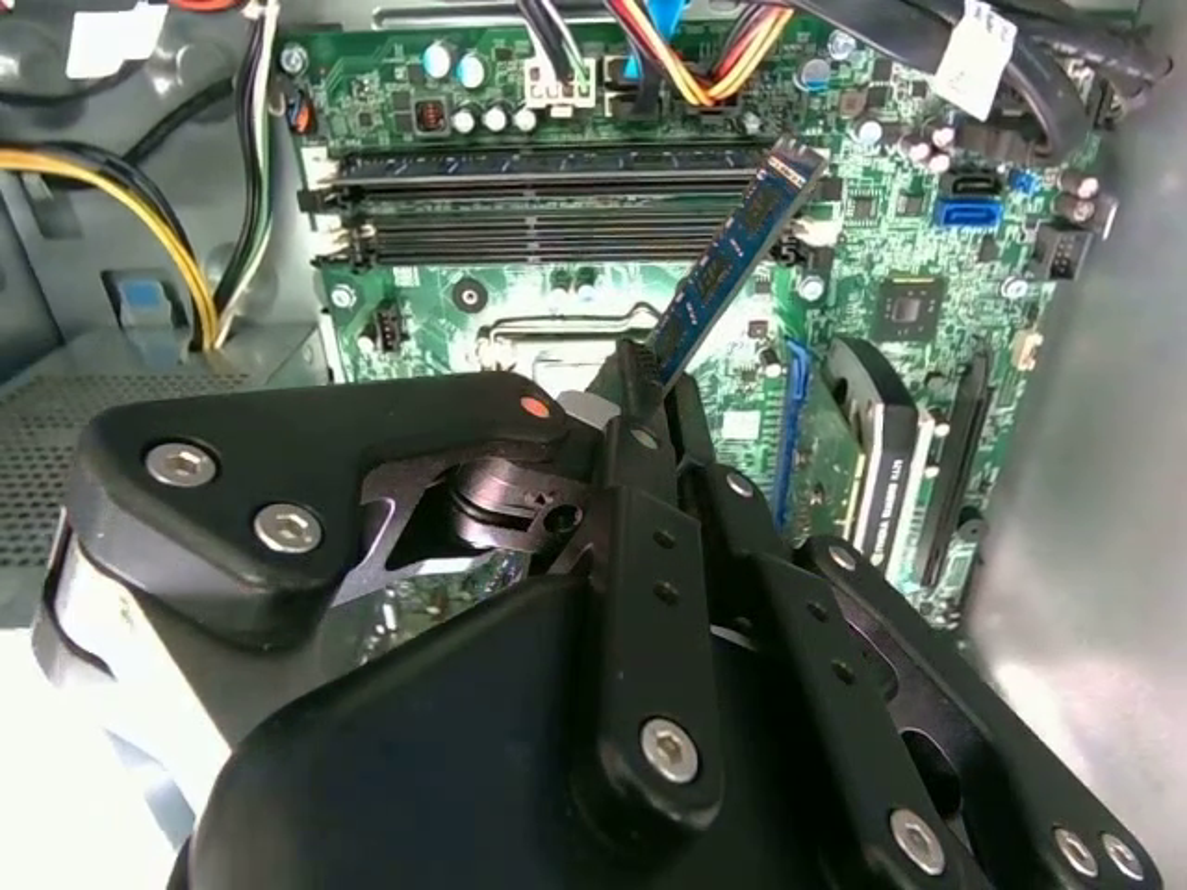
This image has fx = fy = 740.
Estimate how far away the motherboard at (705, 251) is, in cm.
24.1
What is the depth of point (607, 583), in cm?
8.4
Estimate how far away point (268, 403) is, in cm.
8.7
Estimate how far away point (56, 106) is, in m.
0.231
